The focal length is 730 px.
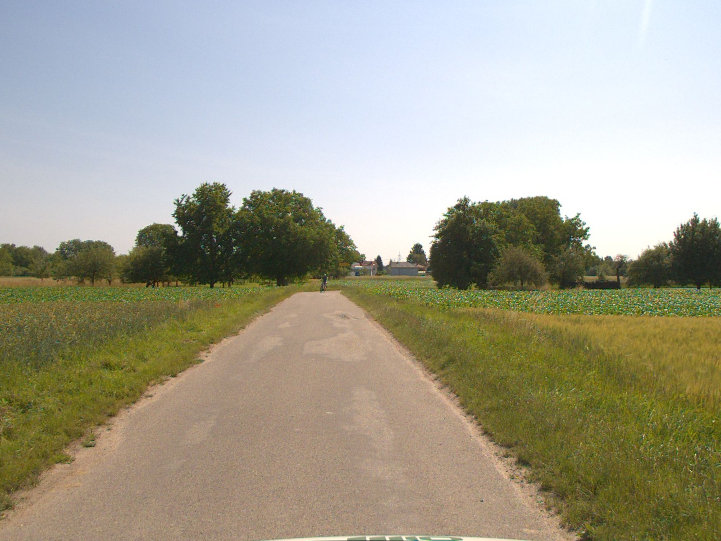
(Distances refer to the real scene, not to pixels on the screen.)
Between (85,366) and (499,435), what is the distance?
21.0ft

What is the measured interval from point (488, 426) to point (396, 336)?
364 inches

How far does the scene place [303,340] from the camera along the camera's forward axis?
618 inches

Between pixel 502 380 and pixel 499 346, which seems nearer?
pixel 502 380

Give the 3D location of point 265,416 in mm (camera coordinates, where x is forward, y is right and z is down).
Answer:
(7720, -1004, 1477)

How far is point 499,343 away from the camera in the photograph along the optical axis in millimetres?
11708

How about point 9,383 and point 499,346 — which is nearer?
point 9,383

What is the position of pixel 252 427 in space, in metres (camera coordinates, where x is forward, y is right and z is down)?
(7.29, -1.08, 1.49)

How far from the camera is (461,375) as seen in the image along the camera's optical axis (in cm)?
978

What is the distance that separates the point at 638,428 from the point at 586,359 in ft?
17.4

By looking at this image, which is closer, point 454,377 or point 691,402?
point 691,402

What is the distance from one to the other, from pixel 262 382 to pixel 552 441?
478 cm

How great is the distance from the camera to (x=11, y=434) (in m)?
6.77

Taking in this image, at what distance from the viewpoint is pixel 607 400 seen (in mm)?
6920

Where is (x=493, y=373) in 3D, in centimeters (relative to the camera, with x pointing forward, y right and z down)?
(888, 162, 120)

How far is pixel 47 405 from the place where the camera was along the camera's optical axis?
808 centimetres

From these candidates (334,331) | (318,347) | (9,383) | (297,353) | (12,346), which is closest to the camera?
(9,383)

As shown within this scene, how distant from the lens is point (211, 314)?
23354 mm

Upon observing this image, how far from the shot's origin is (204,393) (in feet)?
30.6

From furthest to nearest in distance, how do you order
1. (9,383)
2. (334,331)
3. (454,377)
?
(334,331) > (454,377) > (9,383)

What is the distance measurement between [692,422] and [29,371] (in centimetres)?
802

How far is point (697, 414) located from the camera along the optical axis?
618 centimetres

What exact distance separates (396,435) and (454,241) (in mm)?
73701
